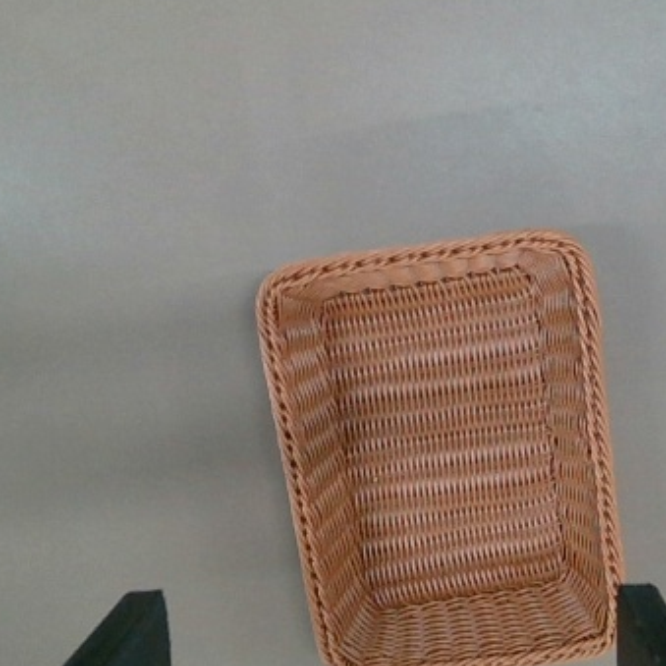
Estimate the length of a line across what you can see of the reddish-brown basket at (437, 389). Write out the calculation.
Actual size ≈ 24.1 cm
Edges: (288, 481), (607, 437)
Apparent size = √((607 - 288)² + (481 - 437)²) = 322 px
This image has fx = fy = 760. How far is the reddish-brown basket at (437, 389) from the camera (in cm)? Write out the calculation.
Depth = focal length · actual size / apparent size = 760 · 24.1 / 322 = 56.9 cm
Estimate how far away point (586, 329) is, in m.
0.535
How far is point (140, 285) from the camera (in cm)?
60.8
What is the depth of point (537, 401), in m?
0.615
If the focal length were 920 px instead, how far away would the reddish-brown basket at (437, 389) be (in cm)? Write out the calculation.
Depth = focal length · actual size / apparent size = 920 · 24.1 / 322 = 68.9 cm
